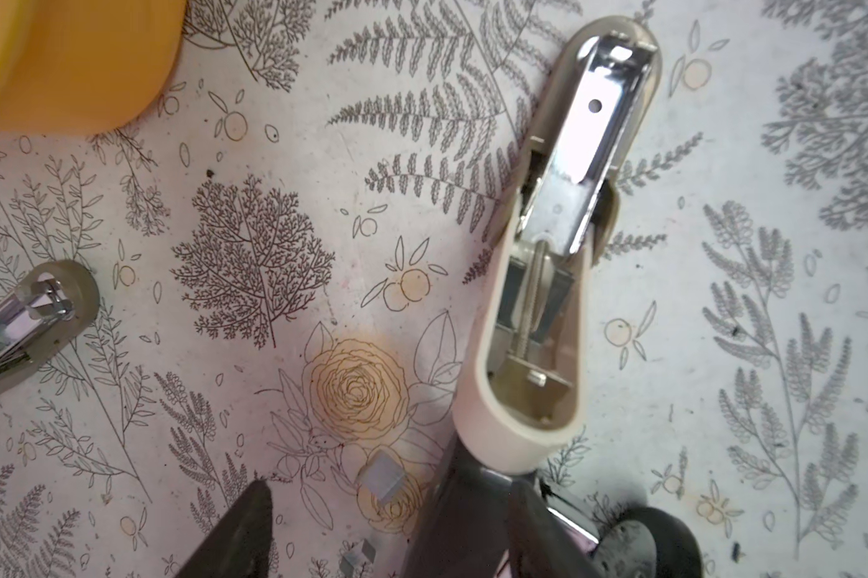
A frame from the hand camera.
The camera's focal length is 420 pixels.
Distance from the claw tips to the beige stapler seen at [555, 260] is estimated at 71 millimeters.
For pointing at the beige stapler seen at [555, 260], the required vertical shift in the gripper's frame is up.
